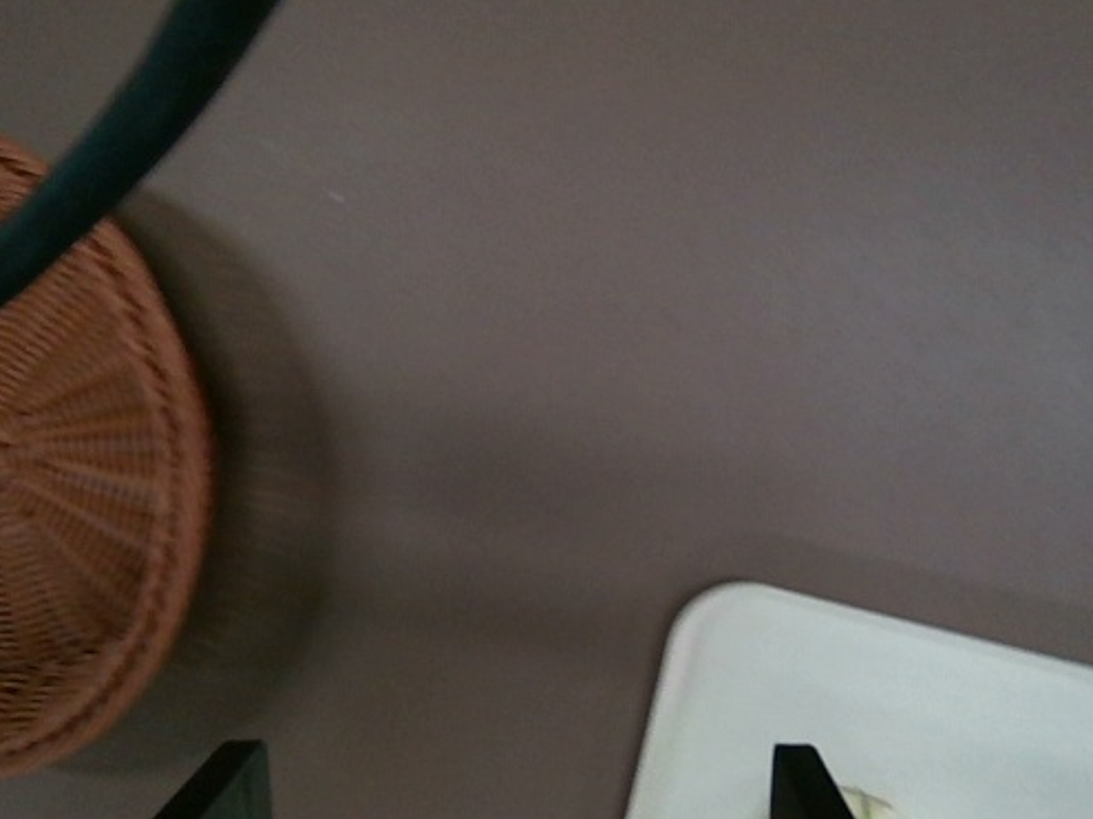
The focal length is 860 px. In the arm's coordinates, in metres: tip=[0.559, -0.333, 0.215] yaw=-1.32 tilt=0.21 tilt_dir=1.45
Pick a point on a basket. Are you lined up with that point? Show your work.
Basket: pixel (12, 491)
Where the gripper would land: (655, 555)
Error right in the picture ≈ -0.309 m
Error up in the picture ≈ 0.027 m
Picture right, in the arm's axes = (cos(yaw), sin(yaw)) = (cos(-1.32), sin(-1.32)) = (0.248, -0.969)
Picture up, in the arm's axes = (-sin(yaw), cos(yaw)) = (0.969, 0.248)
Move = error right × picture right + error up × picture up = -0.309 × (0.248, -0.969) + 0.027 × (0.969, 0.248) = (-0.050, 0.306) m
Target = tip + move = (0.559, -0.333) + (-0.050, 0.306) = (0.509, -0.027) m
Distance to move = √((-0.050)² + 0.306²) = 0.310 m
Lined up (within 0.02 m)? 0.310 ≥ 0.02, so no
